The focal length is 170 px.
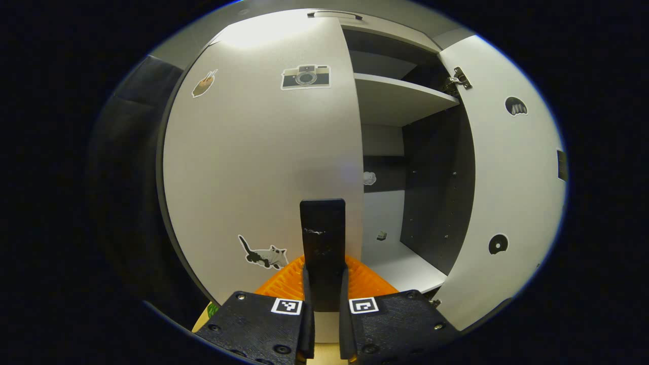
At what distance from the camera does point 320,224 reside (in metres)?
0.104

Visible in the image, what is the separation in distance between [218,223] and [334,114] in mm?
171

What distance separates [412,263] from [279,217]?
42.9 cm

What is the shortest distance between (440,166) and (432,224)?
0.555 feet

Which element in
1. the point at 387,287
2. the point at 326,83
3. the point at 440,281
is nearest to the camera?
the point at 387,287

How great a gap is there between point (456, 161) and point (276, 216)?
1.132 ft

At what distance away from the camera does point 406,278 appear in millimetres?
304

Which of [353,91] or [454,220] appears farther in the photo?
[454,220]

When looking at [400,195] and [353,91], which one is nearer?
[353,91]

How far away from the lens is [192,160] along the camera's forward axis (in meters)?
0.137

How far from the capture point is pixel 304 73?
0.447ft

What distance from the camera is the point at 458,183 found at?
0.248m

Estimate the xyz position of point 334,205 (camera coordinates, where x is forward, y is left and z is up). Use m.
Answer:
(0.104, -0.007, -0.015)

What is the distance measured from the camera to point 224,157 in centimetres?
14.0

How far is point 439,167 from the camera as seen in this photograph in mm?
309

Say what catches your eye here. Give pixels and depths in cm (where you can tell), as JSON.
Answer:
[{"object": "tall black handle", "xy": [323, 238], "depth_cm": 10.5}, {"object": "pale shelf", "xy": [400, 99], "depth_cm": 24.3}, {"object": "shoe cabinet", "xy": [385, 30]}, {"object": "cat sticker", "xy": [263, 253], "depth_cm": 14.7}]

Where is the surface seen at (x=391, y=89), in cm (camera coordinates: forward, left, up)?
(20.7, -11.1, 17.9)

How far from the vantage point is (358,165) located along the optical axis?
143 mm
